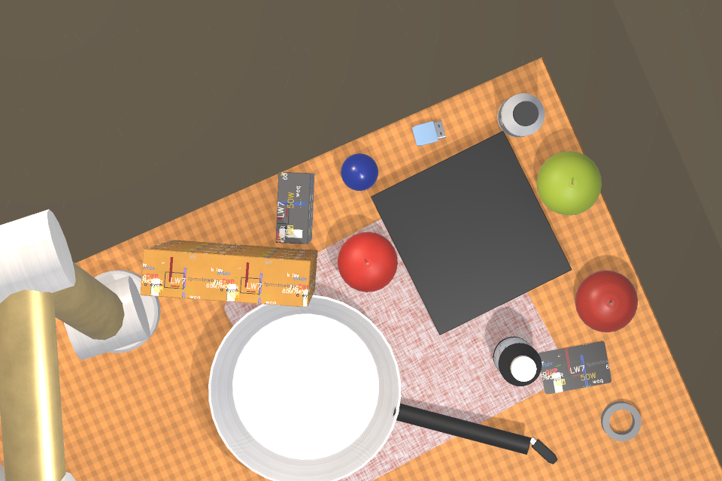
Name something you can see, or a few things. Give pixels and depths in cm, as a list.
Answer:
- plug (544, 451): 230.3 cm
- bottle (517, 361): 215.6 cm

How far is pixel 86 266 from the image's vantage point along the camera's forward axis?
2.304m

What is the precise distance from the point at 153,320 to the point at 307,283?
345 millimetres

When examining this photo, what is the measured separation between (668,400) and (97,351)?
723 mm

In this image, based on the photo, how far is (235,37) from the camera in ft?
10.554

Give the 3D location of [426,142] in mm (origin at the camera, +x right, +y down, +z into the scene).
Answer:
(83, -123, 2290)

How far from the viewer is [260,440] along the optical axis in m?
2.305

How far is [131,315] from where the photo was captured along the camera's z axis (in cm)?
213.8

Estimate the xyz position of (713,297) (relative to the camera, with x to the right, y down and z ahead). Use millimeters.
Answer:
(626, 101, 3231)

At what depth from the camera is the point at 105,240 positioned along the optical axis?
3229mm

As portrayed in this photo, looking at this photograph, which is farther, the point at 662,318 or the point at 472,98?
the point at 662,318

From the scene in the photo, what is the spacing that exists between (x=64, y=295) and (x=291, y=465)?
1.725 feet

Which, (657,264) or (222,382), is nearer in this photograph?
(222,382)

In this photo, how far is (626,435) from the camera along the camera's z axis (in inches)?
90.21

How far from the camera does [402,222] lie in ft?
7.464

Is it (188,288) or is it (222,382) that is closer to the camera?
(188,288)

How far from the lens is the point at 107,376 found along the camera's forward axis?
2309 mm

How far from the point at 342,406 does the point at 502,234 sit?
0.976 feet
